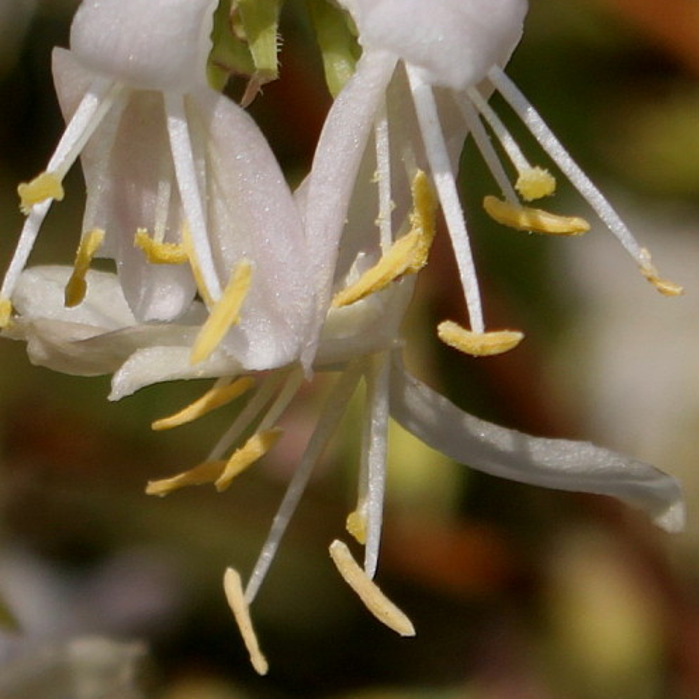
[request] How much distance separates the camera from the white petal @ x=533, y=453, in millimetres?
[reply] 76 mm
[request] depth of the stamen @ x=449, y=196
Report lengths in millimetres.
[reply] 70 mm
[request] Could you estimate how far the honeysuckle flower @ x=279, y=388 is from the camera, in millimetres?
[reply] 79 mm
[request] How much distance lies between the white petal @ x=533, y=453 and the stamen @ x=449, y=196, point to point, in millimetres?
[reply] 10 mm
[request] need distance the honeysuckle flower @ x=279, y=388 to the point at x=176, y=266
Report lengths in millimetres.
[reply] 9 mm
